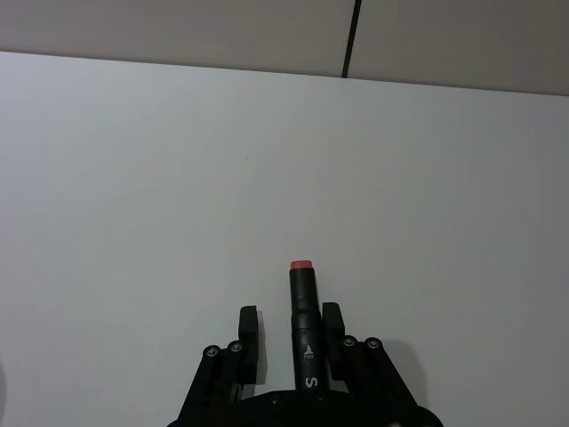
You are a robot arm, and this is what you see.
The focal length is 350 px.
the spot at (398, 254) minus the red-tipped pen @ (304, 329) depth: 50 mm.
estimated depth of the spot at (467, 44): 252 mm.
depth reading for the spot at (52, 348): 181 mm.
measured depth of the spot at (508, 156): 241 mm.
